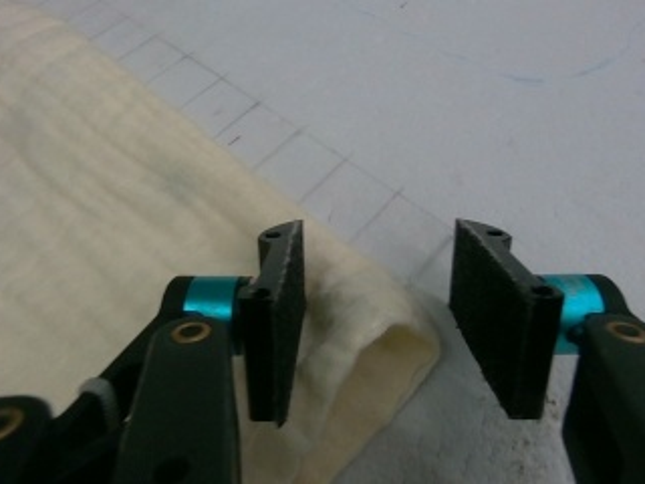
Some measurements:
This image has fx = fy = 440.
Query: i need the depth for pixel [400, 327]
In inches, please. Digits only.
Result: 3.5
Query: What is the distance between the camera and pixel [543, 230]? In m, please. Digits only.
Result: 0.116
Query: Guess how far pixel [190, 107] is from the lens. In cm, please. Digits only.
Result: 14.9
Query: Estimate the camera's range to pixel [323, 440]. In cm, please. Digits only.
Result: 9.1
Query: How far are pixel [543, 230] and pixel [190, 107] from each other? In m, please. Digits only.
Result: 0.117
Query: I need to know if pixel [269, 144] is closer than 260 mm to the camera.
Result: Yep
